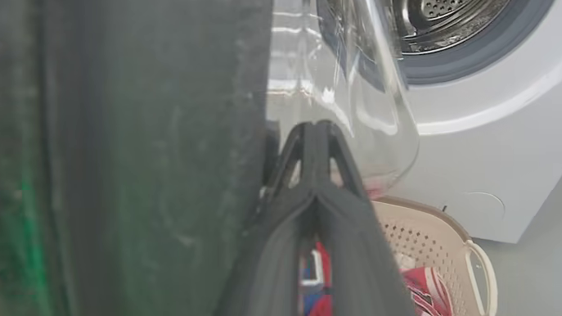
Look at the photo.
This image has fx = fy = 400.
**The spot at pixel (546, 304) is how far from the camera? Answer in a sentence.**
From the viewpoint of this photo, the spot at pixel (546, 304) is 0.663 metres away.

**Find the depth of the spot at pixel (556, 28). Answer in a sentence.**
Measured from the camera, the spot at pixel (556, 28) is 0.476 metres away.

**Can you tell how far the spot at pixel (521, 223) is from the camera? Answer in a sentence.**
The distance between the lens and the spot at pixel (521, 223) is 0.685 metres.

**Which of these is closer to the viewer: the spot at pixel (544, 269) or the spot at pixel (553, 156)? Answer in a sentence.**
Between the spot at pixel (544, 269) and the spot at pixel (553, 156), the lens is nearest to the spot at pixel (553, 156).

